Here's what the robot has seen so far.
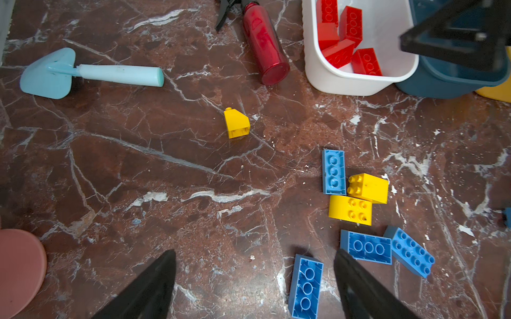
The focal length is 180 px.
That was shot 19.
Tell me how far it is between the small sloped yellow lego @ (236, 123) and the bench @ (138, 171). About 6.0 inches
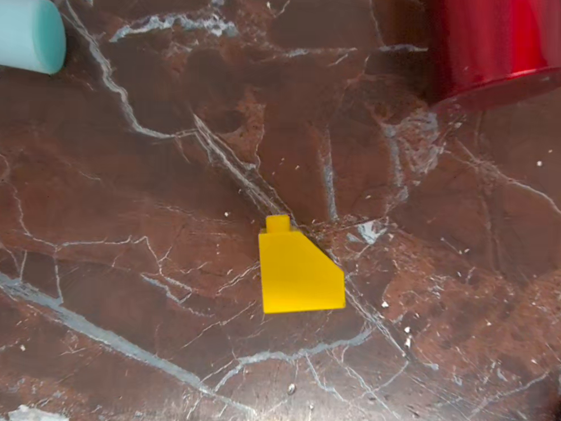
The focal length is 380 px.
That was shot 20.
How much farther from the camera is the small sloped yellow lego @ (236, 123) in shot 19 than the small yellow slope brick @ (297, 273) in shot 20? 4.2 inches
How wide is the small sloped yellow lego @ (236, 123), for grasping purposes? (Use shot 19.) About 1.3 inches
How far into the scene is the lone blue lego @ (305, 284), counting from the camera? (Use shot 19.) About 9.2 inches
